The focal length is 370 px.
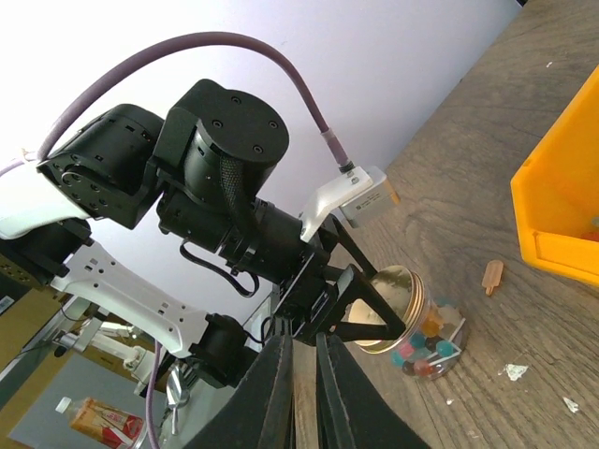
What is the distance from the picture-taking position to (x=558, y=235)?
0.807 feet

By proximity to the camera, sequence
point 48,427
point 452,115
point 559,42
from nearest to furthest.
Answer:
point 559,42
point 452,115
point 48,427

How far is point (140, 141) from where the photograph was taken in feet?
0.828

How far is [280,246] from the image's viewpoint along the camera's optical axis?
0.272m

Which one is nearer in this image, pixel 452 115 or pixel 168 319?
pixel 168 319

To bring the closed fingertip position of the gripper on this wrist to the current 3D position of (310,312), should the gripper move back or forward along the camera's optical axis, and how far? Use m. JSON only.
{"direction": "forward", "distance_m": 0.176}

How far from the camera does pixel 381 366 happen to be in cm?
38.8

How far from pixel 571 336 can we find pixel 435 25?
64.0cm

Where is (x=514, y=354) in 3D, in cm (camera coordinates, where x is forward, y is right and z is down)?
(27.1, 16.2, 9.8)

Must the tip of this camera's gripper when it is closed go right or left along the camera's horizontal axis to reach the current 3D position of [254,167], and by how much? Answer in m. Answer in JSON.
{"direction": "left", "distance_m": 0.027}

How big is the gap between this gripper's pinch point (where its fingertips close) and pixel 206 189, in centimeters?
15.8

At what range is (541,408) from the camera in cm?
23.5

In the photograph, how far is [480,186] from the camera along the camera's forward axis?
0.427m

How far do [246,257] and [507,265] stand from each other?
234 mm

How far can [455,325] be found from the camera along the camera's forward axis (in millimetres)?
326

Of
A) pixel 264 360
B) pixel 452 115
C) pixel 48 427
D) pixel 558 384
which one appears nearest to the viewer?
pixel 264 360

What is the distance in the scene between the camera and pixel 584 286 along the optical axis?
10.12 inches

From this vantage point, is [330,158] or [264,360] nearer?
[264,360]

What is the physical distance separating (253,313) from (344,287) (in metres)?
0.672

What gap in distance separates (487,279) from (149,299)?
403mm

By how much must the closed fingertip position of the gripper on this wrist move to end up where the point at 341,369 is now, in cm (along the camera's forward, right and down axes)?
(-2.5, 0.7, -0.6)

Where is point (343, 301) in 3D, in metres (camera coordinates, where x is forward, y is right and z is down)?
(0.259, 0.033, 0.055)

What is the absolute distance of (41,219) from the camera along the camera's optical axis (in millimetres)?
346

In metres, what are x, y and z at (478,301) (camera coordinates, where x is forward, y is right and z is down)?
(0.330, 0.164, 0.070)

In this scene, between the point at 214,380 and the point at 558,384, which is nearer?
the point at 558,384

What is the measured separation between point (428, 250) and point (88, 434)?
33.17 inches

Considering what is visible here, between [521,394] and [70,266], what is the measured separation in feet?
1.545
